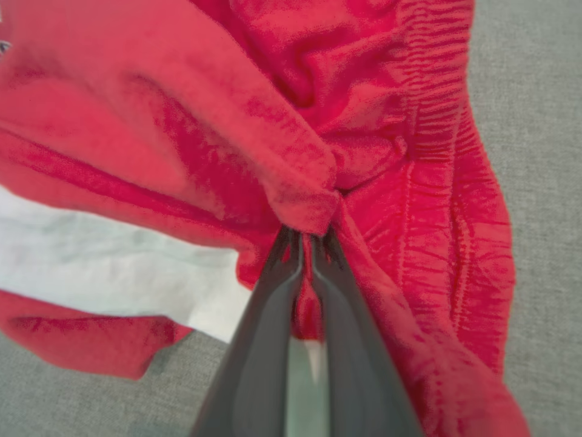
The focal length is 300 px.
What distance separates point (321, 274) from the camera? Close to 0.079m.
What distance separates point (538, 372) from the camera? Close to 0.094m.
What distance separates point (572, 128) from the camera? Close to 0.120m.
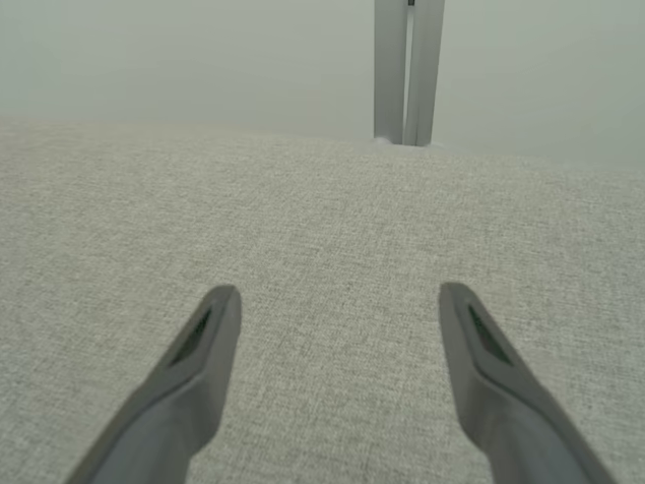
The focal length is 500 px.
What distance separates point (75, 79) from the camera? Close to 0.749m.
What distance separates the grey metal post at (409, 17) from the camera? Close to 0.565m.
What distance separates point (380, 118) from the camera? Close to 0.642m.
